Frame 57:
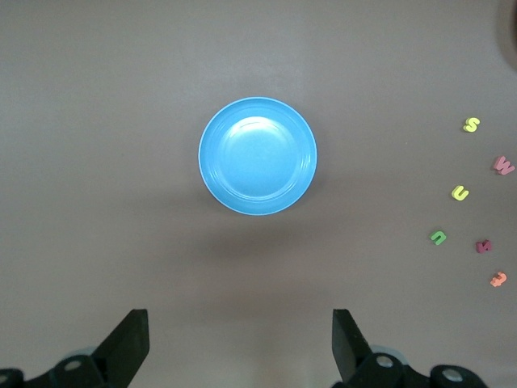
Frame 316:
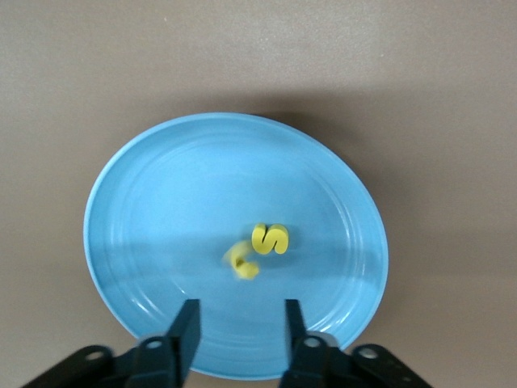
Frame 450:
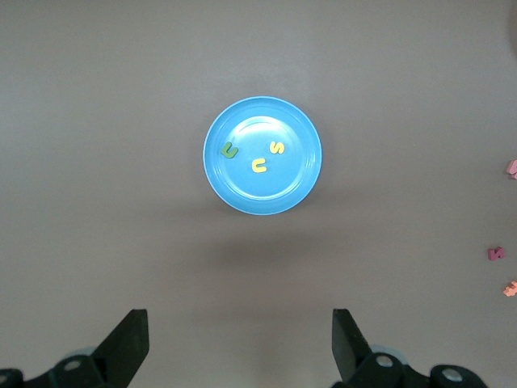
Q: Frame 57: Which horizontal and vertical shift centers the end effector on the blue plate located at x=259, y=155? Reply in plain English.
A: Needs 0.6 cm to the right and 10.1 cm up to point at the blue plate located at x=259, y=155.
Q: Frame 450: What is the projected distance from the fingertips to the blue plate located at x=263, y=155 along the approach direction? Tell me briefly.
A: About 38.6 cm along the axis.
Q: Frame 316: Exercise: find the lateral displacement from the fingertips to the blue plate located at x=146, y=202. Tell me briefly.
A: Just about 6.6 cm to the left.
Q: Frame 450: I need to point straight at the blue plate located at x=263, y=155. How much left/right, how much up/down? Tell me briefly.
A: Translate 1.4 cm to the right and 10.1 cm up.
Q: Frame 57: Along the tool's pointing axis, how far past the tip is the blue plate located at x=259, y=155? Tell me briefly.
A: The blue plate located at x=259, y=155: 38.6 cm.
